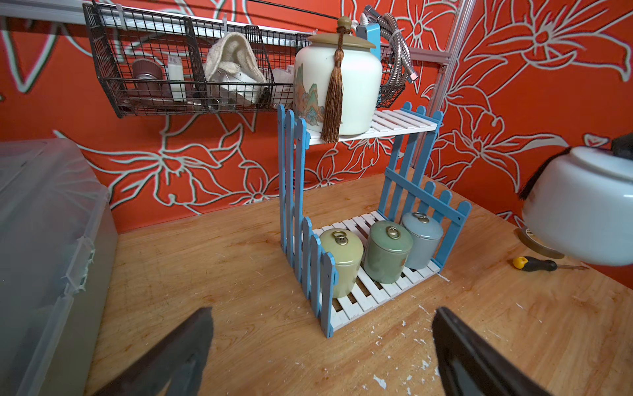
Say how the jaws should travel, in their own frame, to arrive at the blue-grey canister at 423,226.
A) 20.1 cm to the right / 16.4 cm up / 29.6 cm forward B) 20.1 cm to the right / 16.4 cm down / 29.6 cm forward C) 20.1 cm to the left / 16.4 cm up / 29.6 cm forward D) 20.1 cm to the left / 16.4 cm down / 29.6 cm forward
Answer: B
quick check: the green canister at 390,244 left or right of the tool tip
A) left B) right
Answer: B
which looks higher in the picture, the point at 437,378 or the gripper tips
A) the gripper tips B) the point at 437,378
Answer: A
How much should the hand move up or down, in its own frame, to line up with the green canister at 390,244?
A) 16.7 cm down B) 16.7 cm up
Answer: A
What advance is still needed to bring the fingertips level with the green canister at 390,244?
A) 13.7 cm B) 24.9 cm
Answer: B
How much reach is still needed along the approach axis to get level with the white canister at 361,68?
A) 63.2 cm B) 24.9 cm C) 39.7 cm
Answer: B
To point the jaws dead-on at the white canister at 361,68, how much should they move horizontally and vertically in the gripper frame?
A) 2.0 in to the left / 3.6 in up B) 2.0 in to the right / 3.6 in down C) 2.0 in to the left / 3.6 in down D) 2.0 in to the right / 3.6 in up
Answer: D
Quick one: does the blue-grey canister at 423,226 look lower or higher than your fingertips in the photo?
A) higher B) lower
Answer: A
